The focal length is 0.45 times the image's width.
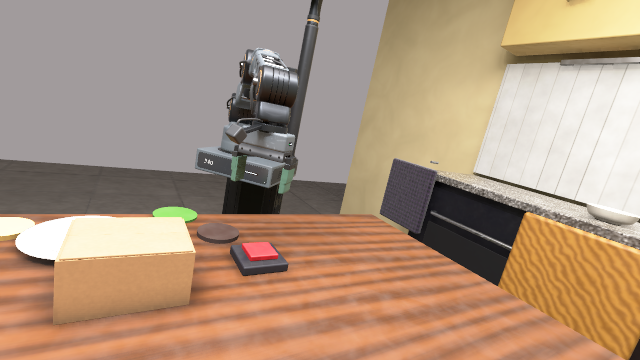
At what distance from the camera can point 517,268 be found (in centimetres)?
129.0

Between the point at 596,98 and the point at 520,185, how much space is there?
61.2 cm

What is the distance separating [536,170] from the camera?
185.5 cm

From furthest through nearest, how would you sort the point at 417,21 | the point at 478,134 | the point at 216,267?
the point at 417,21, the point at 478,134, the point at 216,267

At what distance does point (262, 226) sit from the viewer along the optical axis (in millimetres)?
823

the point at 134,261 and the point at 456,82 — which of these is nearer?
the point at 134,261

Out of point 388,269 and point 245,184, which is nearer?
point 388,269

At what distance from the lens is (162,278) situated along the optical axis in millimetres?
433

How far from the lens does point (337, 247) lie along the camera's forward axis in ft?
2.593

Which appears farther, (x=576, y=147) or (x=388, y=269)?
(x=576, y=147)

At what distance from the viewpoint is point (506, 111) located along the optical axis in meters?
2.024

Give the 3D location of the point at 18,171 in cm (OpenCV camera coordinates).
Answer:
(-285.8, -8.1, 284.7)

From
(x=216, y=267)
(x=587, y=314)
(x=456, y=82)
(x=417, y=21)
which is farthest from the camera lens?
(x=417, y=21)

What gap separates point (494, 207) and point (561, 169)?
630 mm

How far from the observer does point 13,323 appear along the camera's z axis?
1.214ft

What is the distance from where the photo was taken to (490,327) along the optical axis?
22.66 inches

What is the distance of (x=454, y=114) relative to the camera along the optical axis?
7.844 ft

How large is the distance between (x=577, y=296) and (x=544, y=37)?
1412 mm

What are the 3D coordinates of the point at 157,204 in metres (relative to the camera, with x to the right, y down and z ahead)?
(-1.497, 0.226, 2.765)

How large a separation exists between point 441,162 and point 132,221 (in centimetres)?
237.1

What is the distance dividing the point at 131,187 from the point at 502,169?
331.2 cm

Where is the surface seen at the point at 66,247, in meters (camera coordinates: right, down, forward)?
(-0.327, 0.087, 0.387)

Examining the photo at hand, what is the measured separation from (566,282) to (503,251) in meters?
0.307
